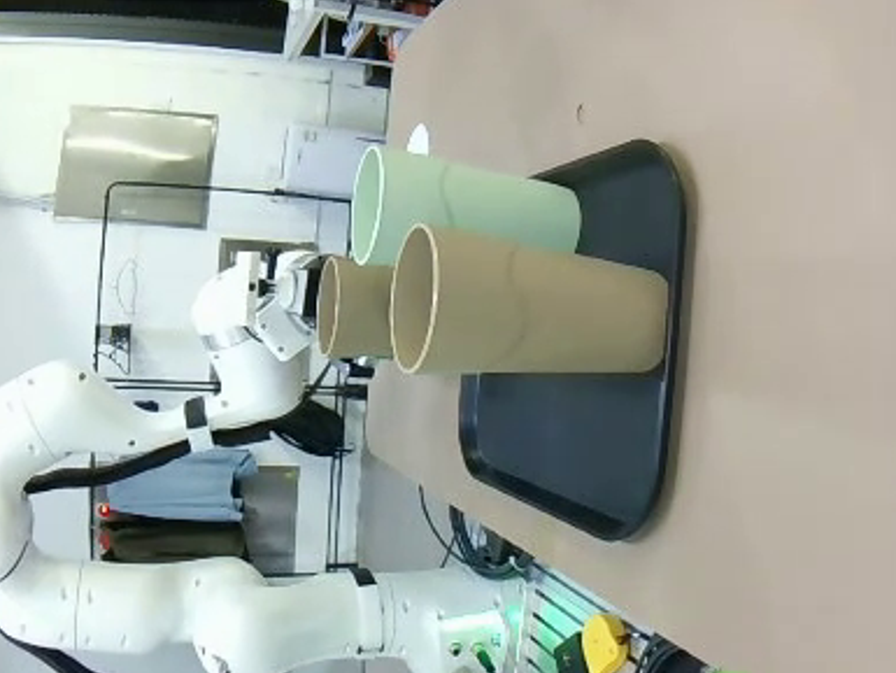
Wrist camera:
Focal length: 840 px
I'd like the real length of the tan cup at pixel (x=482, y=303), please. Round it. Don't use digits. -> Seventeen centimetres.
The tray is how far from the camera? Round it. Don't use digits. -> Sixty-three centimetres.
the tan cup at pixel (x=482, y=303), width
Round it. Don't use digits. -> Seven centimetres.
